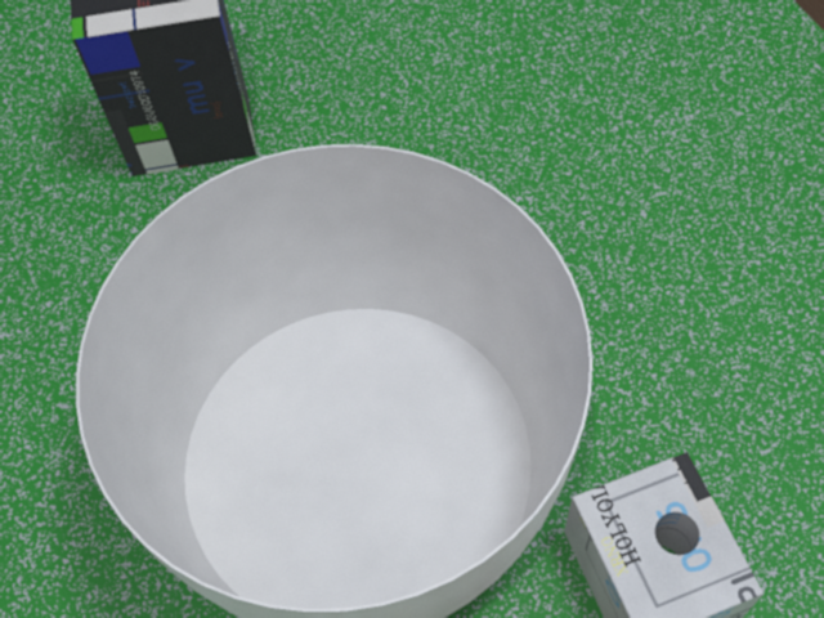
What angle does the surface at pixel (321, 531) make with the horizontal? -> About 0°
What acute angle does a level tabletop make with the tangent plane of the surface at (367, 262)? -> About 78°
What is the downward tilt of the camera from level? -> About 62°
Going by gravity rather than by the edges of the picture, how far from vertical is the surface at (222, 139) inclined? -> About 0°
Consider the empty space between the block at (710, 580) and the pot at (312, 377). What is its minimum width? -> About 0.3 inches
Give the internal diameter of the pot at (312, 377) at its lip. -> About 8.5 inches
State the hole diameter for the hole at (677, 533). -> About 0.8 inches
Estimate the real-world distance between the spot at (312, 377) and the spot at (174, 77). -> About 7.1 inches
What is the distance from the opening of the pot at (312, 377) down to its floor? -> About 5.0 inches
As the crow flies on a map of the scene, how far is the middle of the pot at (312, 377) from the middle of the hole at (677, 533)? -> About 6.4 inches
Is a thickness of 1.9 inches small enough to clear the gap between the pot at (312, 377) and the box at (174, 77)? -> Yep
